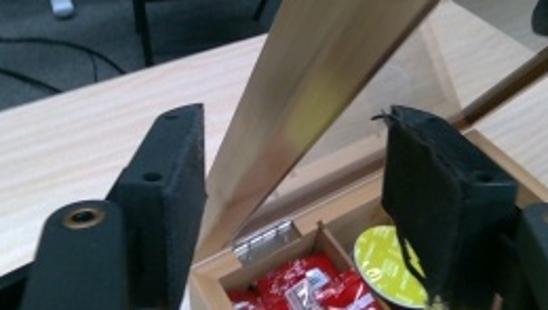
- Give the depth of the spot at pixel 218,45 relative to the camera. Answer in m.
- 1.565 metres
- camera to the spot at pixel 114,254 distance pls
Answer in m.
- 0.062 metres
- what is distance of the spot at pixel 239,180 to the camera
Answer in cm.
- 14.1 centimetres
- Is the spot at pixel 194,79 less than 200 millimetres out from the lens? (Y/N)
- N
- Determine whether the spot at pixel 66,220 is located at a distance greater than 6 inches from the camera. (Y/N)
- N
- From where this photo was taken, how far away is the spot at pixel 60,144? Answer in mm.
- 390 millimetres
